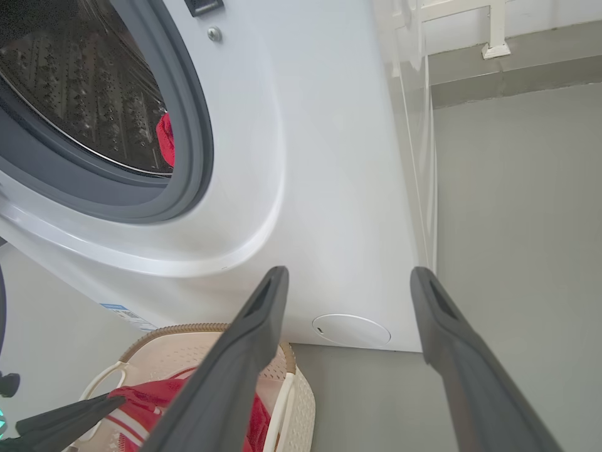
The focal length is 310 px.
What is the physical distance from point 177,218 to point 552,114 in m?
0.822

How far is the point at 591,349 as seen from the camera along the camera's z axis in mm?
327

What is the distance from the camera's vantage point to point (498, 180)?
0.570 m

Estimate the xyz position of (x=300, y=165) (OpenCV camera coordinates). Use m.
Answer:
(0.000, -0.041, 0.211)

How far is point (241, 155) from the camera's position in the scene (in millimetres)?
245

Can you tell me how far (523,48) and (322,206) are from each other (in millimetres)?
921

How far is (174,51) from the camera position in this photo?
0.197 meters

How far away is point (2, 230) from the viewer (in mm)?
436

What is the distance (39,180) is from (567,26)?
1.225 m

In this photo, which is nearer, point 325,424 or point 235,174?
point 235,174

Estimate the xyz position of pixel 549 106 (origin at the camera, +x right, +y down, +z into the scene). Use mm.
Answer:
(607, -294, 672)

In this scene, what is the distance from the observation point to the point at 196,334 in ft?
1.465

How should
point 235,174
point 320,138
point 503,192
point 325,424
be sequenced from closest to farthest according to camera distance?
point 320,138 < point 235,174 < point 325,424 < point 503,192

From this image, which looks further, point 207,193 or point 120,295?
point 120,295

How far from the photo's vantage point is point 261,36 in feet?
0.546

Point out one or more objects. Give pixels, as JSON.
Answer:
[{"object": "red scrap", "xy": [167, 140]}]

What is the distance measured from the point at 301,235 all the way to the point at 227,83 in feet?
0.423

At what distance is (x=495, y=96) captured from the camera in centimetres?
76.3
